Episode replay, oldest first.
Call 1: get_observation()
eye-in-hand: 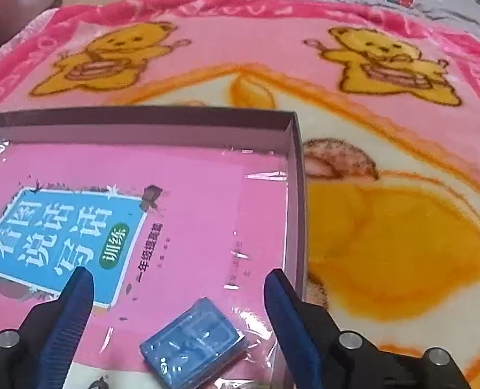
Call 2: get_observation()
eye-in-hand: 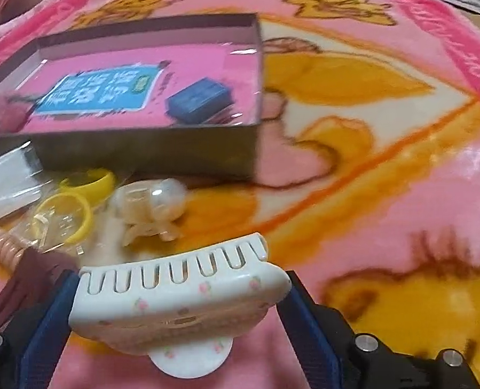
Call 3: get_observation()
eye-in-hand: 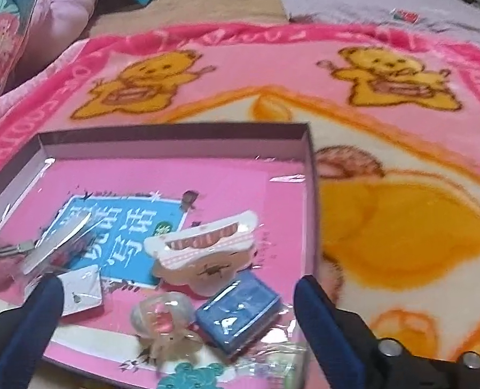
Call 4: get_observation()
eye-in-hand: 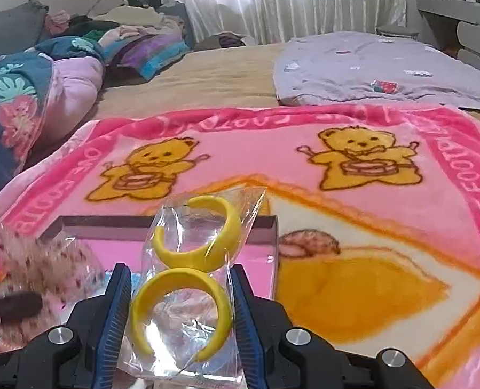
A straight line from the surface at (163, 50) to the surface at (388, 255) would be 136 centimetres long.
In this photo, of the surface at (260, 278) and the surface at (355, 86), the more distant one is the surface at (355, 86).
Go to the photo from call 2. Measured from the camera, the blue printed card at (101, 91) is 29 centimetres away.
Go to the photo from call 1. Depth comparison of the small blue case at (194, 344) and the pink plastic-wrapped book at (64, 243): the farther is the pink plastic-wrapped book.
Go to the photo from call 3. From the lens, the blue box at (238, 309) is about 17 centimetres away.
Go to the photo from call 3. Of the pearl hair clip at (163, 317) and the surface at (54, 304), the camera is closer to the surface at (54, 304).
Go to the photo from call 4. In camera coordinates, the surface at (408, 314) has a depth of 27 centimetres.
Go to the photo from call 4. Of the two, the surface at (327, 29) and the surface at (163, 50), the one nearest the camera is the surface at (163, 50).
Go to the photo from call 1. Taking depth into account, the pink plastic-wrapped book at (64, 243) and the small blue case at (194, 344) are 12 centimetres apart.
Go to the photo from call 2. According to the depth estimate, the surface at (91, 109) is 27 centimetres from the camera.
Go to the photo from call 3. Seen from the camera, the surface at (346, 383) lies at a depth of 8 centimetres.
